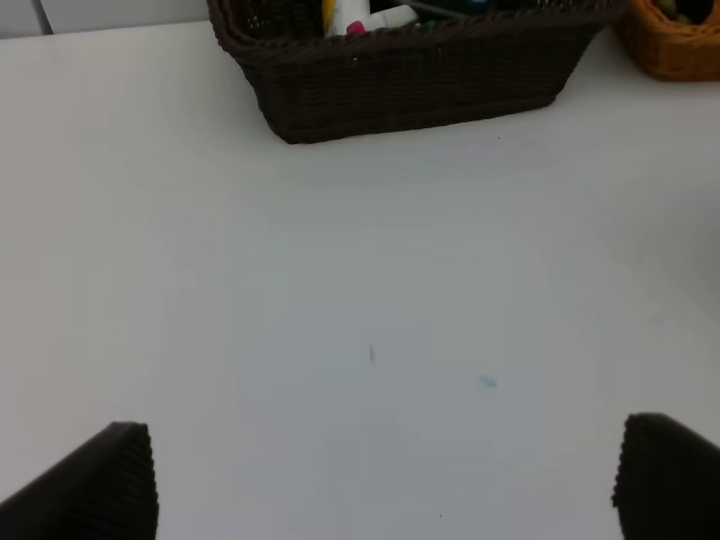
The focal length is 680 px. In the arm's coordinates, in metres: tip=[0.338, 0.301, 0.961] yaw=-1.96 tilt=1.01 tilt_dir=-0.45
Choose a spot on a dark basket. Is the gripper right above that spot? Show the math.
Dark basket: at (417, 68)
Going straight down, the gripper lands: below the image
Gap right in the image ≈ 0.057 m
Gap up in the image ≈ 0.357 m
Image right, in the arm's axes = (cos(yaw), sin(yaw)) = (cos(-1.96), sin(-1.96)) = (-0.379, -0.925)
Image up, in the arm's axes = (-sin(yaw), cos(yaw)) = (0.925, -0.379)
Move = gap right × image right + gap up × image up = 0.057 × (-0.379, -0.925) + 0.357 × (0.925, -0.379) = (0.309, -0.188) m
Goal = tip + move = (0.338, 0.301) + (0.309, -0.188) = (0.647, 0.113) m
Distance to move = √(0.309² + (-0.188)²) = 0.362 m
Lined up (within 0.02 m)? 0.362 ≥ 0.02, so no
